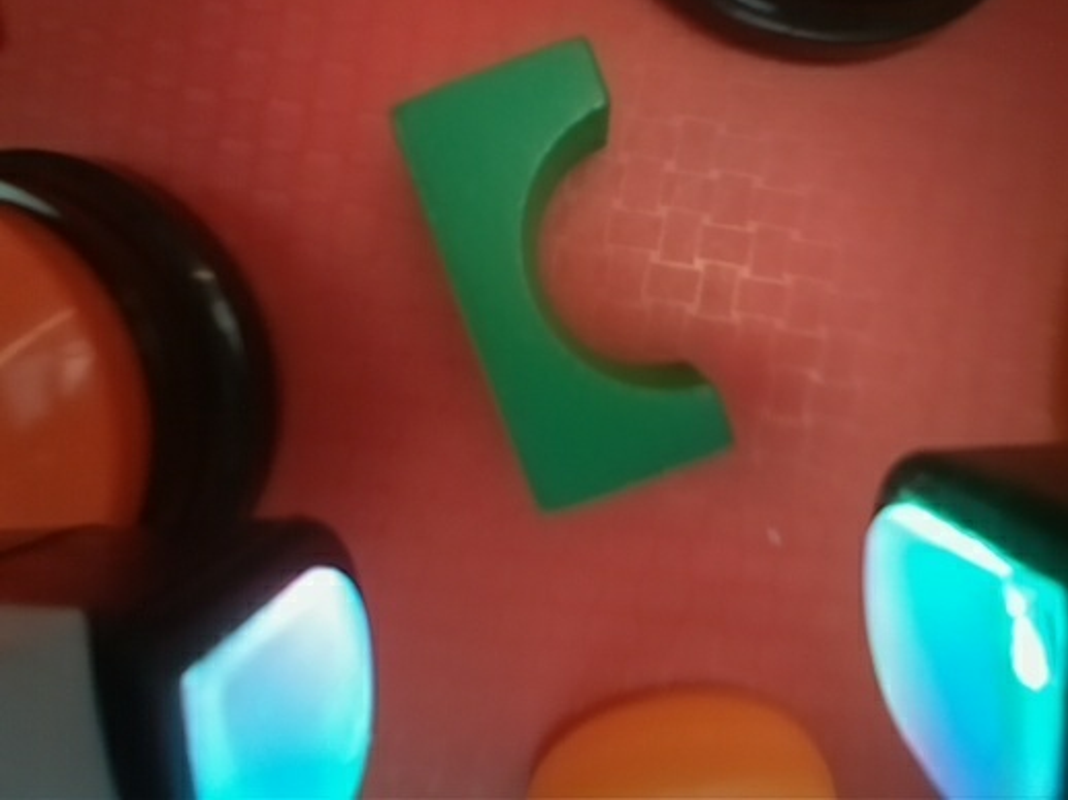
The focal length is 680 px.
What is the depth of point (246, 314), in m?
0.11
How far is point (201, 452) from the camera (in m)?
0.10
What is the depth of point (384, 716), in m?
0.12
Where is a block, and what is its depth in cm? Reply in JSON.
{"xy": [518, 306], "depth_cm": 9.1}
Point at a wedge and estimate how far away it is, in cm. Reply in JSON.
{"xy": [681, 749], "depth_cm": 11.5}
